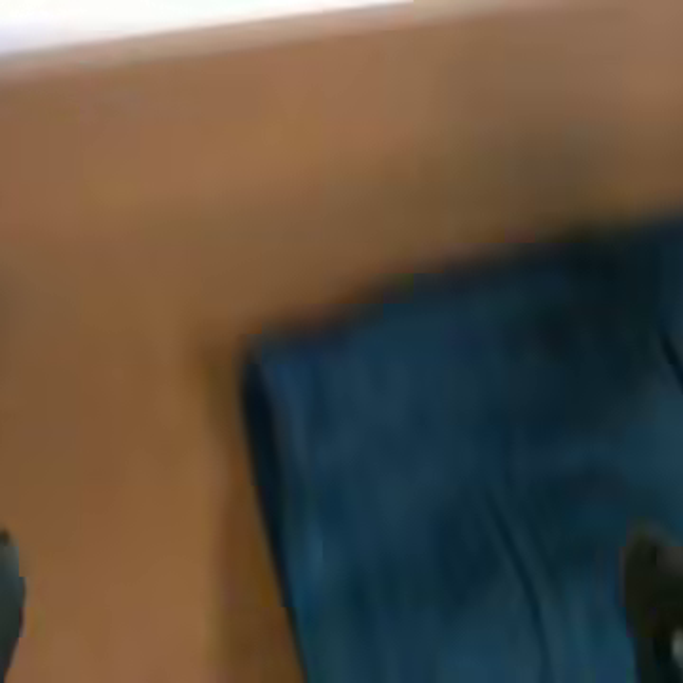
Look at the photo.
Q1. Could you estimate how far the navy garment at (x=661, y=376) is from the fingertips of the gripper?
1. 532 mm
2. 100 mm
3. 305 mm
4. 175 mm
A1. 3

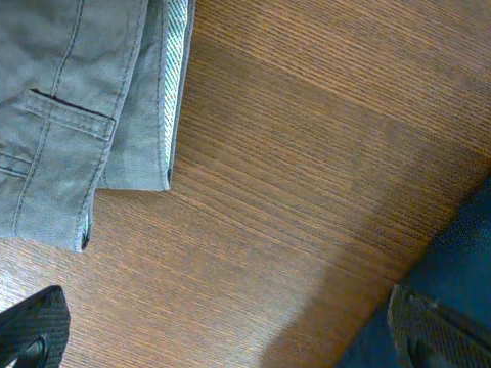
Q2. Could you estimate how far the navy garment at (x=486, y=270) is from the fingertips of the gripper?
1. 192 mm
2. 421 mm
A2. 1

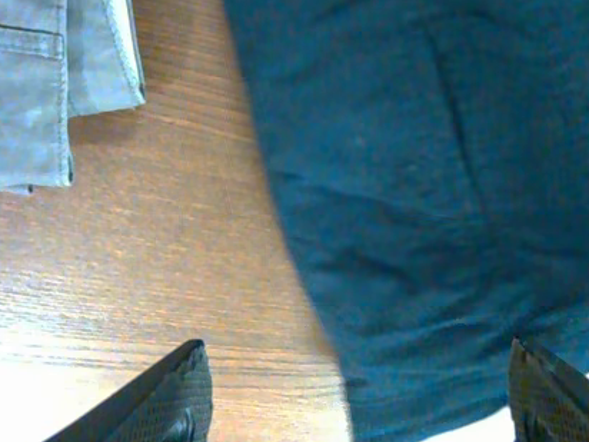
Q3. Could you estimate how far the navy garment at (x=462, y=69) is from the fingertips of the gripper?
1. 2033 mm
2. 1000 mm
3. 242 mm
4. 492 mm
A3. 3

